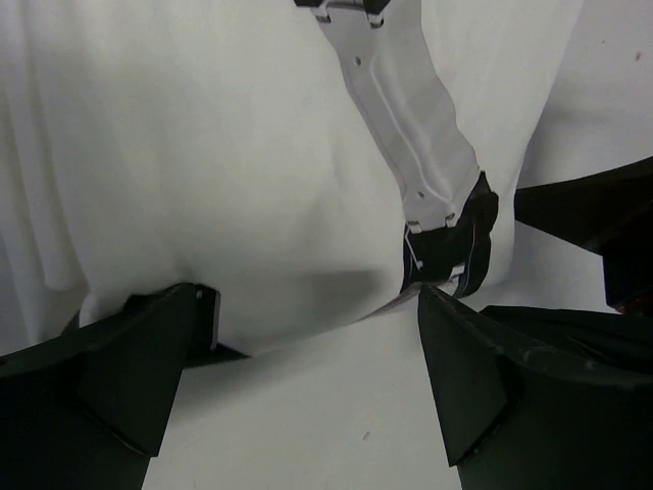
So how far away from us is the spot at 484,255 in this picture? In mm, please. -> 198 millimetres.
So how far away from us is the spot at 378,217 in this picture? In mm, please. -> 166 millimetres.
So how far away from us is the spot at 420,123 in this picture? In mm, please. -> 160 millimetres.
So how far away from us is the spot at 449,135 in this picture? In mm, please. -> 170 millimetres.
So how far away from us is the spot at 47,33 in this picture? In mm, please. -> 104 millimetres.
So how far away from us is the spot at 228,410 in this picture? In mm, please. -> 193 millimetres.
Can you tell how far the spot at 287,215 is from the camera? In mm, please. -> 152 millimetres.
